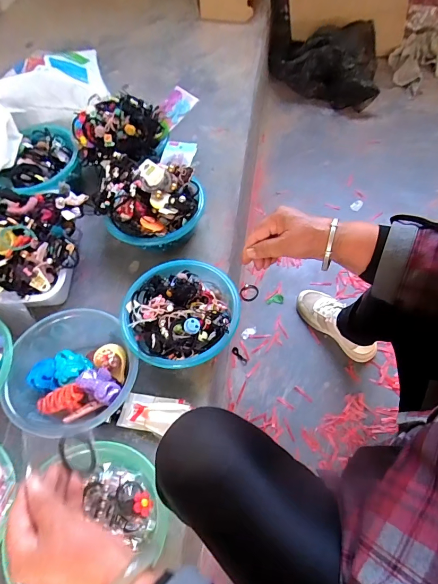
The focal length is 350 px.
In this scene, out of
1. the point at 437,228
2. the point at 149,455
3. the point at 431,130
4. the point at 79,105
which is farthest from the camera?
the point at 431,130

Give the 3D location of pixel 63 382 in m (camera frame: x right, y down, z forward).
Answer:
(-0.285, 0.178, 0.681)

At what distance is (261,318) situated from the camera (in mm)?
945

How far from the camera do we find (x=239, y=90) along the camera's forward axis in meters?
1.187

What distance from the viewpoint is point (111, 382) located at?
67.3 centimetres

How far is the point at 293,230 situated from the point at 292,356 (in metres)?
0.521

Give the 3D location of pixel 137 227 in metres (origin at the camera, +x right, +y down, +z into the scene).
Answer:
(-0.165, -0.125, 0.795)

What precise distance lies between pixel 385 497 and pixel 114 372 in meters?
0.555

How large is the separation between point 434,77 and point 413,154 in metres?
0.404

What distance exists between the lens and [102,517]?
52.3 centimetres

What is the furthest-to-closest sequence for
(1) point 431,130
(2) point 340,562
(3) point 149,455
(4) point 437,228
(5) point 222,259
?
(1) point 431,130
(5) point 222,259
(3) point 149,455
(4) point 437,228
(2) point 340,562

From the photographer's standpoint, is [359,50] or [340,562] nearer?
[340,562]

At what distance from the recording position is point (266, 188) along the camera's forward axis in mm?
1208

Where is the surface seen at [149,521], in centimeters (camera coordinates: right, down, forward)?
(-11.1, 37.4, 53.8)

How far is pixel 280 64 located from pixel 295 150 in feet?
1.127

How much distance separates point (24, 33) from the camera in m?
1.622

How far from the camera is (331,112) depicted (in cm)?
134.3

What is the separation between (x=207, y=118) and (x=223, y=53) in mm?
321

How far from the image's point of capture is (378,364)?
835mm

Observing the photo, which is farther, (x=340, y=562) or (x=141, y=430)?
(x=141, y=430)

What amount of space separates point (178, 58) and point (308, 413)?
1.169 meters

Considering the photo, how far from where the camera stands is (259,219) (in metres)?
1.158
